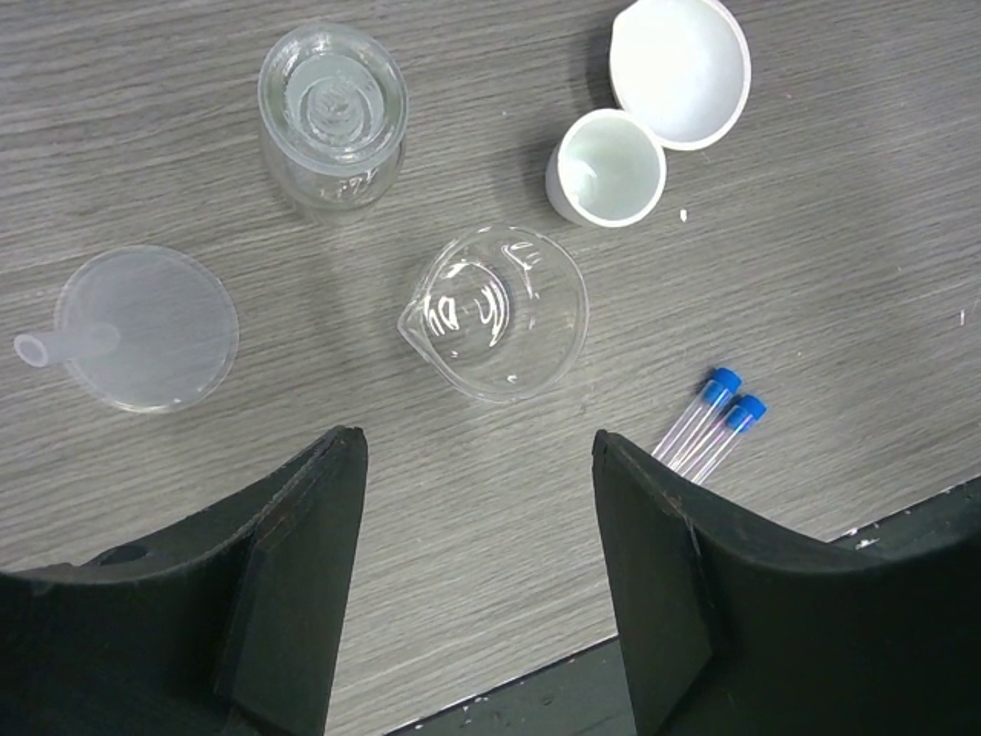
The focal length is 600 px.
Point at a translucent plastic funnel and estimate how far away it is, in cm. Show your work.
Position in the image: (146, 327)
Opposite edges: (99, 399), (175, 250)
Span in pixels = sqrt((175 - 99)^2 + (399 - 250)^2) = 167 px
Actual span ≈ 6.3 cm
Distance = focal length * actual span / span in pixels = 600 * 6.3 / 167 = 22.6 cm
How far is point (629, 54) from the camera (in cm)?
24.9
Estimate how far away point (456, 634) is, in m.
0.27
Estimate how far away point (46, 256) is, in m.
0.22
